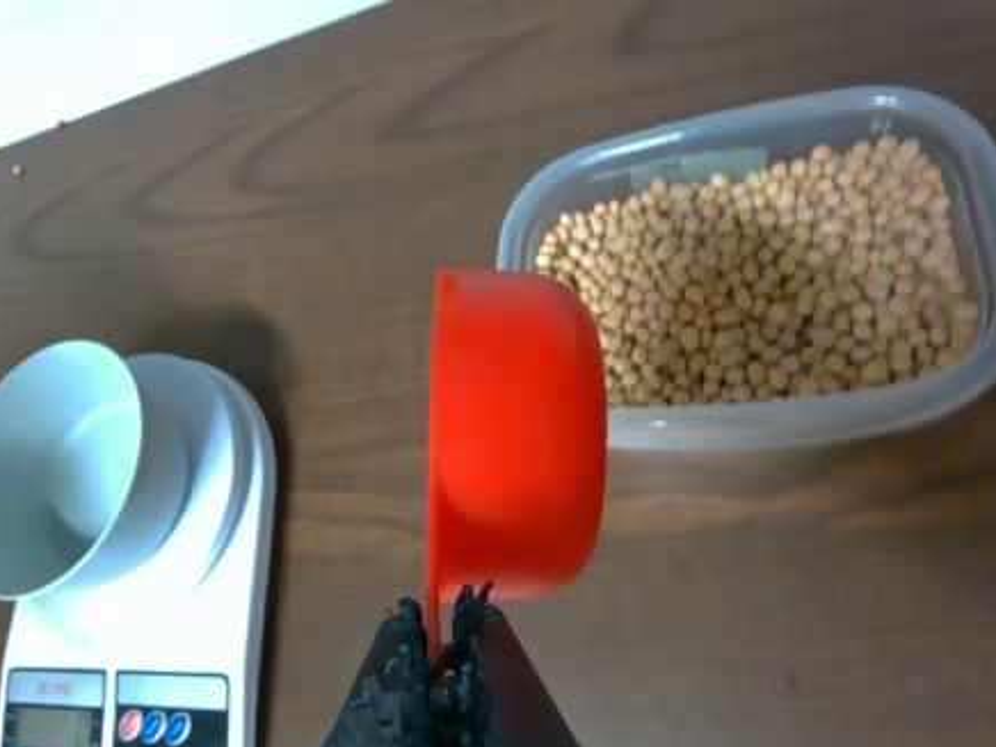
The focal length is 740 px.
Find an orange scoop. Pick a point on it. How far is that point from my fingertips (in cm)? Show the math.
Where the fingertips would meet: pixel (420, 679), depth ≈ 9.5 cm
Orange scoop: pixel (517, 398), depth ≈ 9.6 cm
Forward = object depth − fingertip depth = 9.6 − 9.5 = 0.1 cm
Right of the fingertips ≈ 1.2 cm
Down from the fingertips ≈ -3.6 cm
Total distance = √(forward² + right² + down²) = √(0.1² + 1.2² + (-3.6)²) = 3.8 cm
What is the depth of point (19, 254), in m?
0.542
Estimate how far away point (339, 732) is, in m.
0.070
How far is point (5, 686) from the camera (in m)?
0.379
